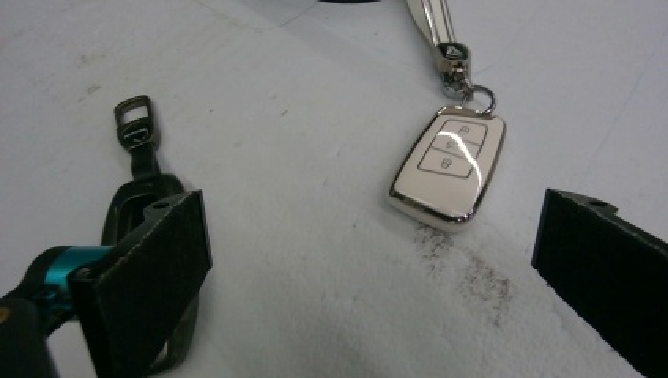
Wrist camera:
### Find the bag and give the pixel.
Not in frame

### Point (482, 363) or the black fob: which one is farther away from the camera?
black fob

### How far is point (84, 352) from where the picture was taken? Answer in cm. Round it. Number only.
14

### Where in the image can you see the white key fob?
(448, 167)

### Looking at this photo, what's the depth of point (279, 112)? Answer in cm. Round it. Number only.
20

